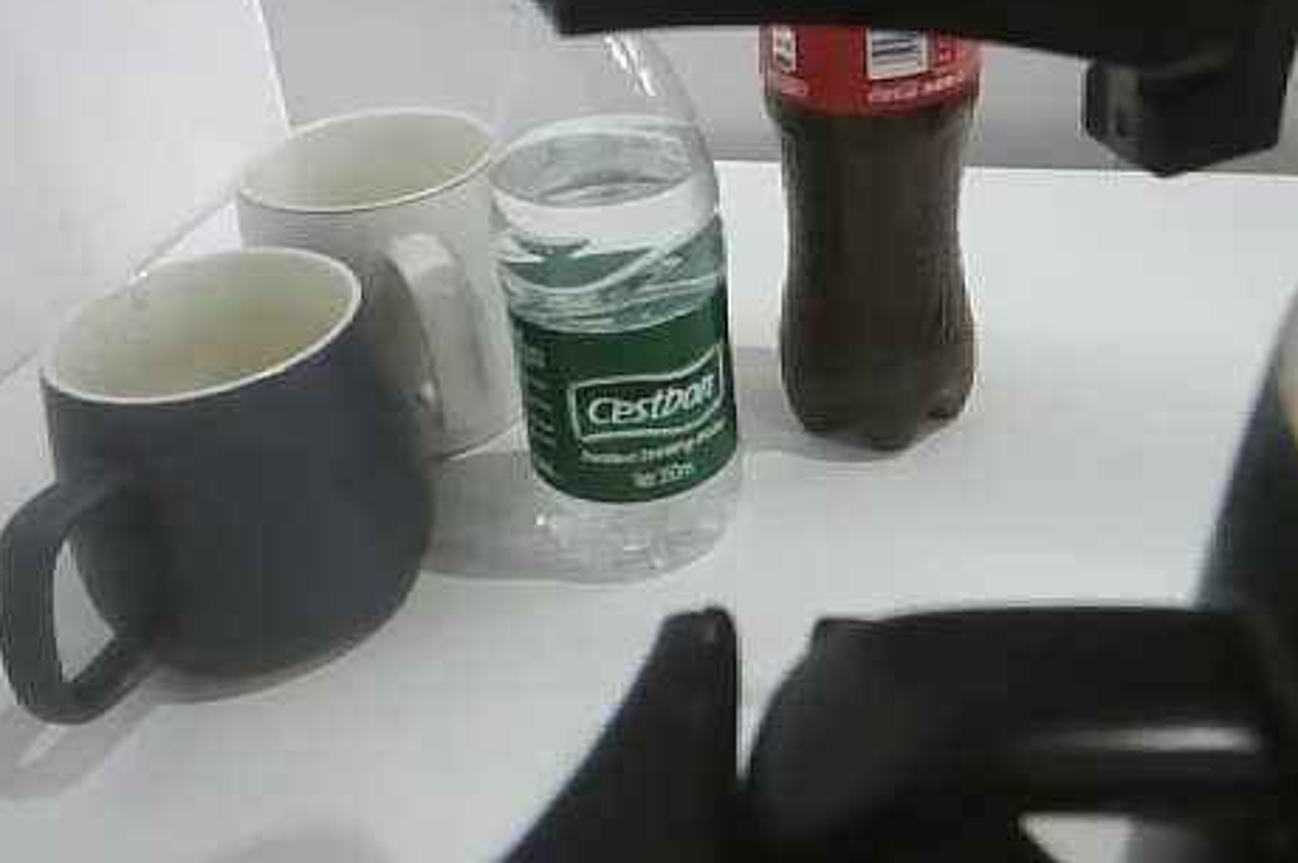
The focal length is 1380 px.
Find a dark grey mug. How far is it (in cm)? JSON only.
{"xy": [218, 475], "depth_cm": 32.9}
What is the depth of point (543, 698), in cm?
34.7
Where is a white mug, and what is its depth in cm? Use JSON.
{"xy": [385, 249], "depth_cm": 40.6}
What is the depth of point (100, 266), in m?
0.566
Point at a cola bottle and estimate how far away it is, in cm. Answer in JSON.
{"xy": [873, 232], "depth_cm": 39.9}
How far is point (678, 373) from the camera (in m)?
0.357
